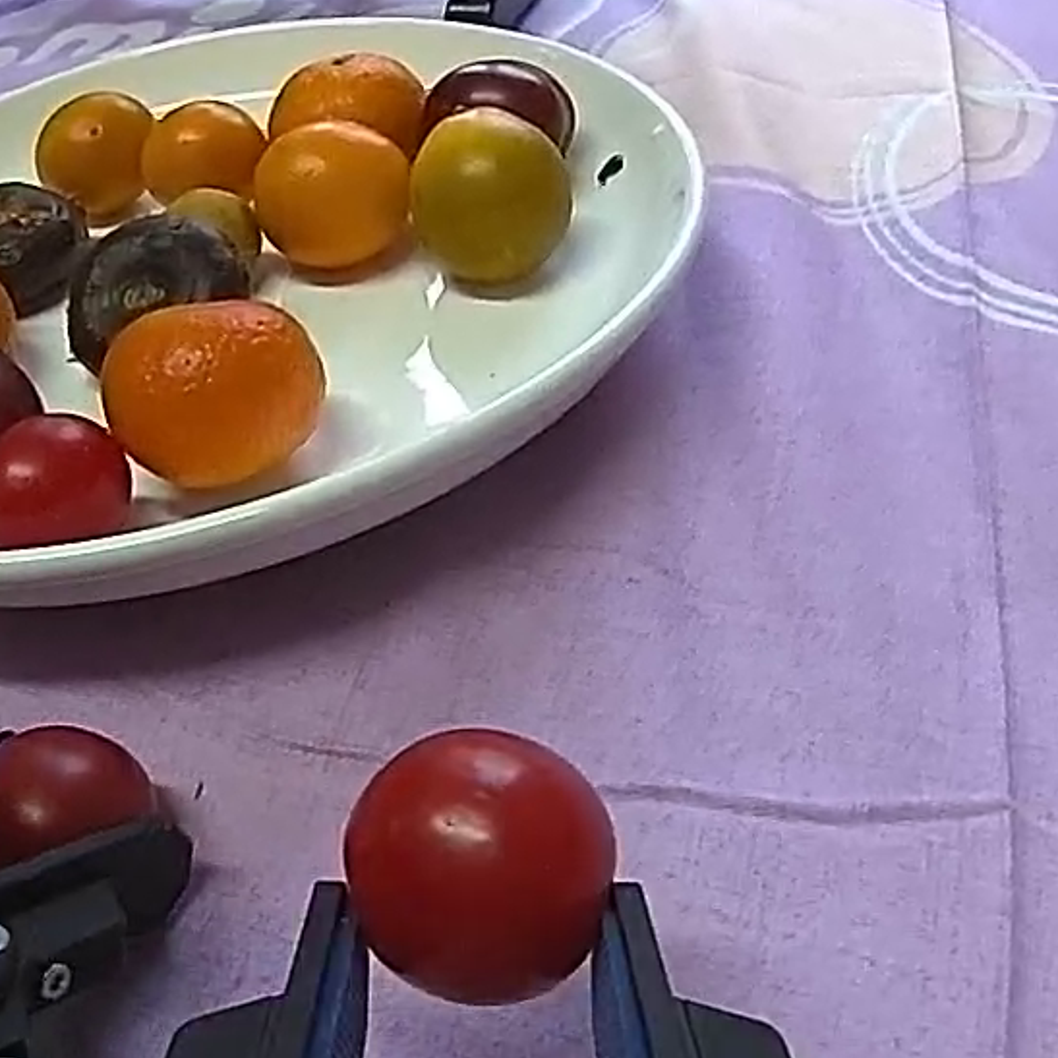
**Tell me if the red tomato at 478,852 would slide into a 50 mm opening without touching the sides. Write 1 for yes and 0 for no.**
1

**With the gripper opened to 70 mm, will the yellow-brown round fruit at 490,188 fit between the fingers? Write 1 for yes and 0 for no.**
1

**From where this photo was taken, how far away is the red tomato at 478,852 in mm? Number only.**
109

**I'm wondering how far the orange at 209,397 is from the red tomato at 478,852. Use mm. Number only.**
126

